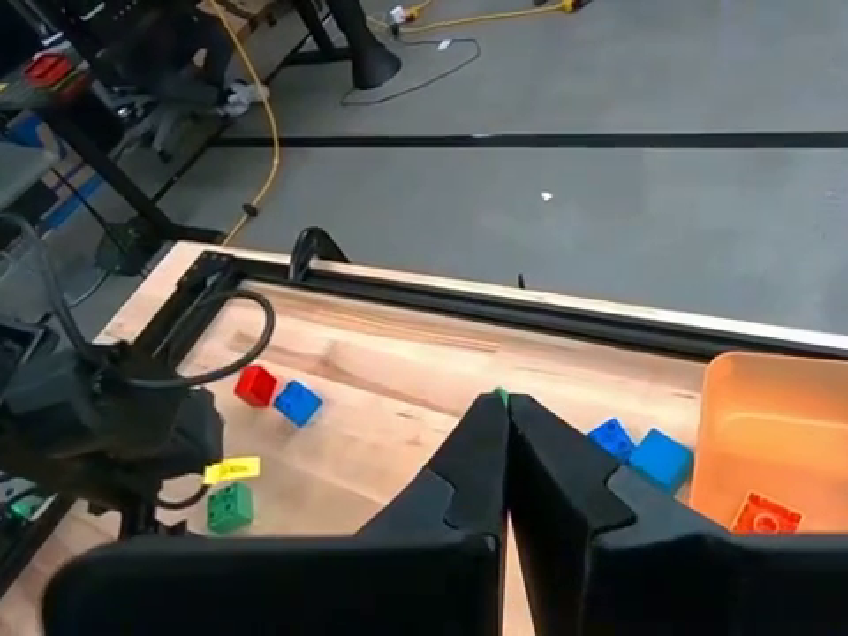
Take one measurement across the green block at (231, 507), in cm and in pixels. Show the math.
Actual span ≈ 4.2 cm
Edge pixels: (207, 507), (253, 507)
Apparent span = 253 - 207 = 46 px
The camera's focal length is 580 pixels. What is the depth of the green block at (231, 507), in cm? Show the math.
Distance from the camera = focal length × actual span / apparent span = 580 × 4.2 / 46 = 53.0 cm
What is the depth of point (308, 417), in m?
0.539
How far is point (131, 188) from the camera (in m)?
2.556
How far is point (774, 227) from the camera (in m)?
1.572
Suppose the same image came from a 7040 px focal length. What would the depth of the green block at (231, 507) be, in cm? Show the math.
Distance from the camera = focal length × actual span / apparent span = 7040 × 4.2 / 46 = 642.8 cm
